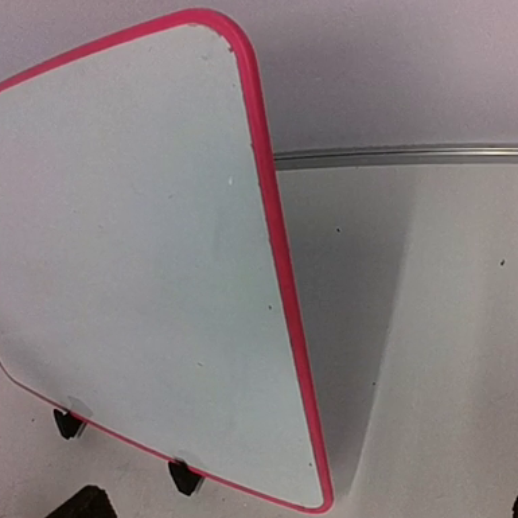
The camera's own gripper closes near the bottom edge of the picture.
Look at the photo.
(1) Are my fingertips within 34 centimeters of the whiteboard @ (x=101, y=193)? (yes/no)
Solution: yes
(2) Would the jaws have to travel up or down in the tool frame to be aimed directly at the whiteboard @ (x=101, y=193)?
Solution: up
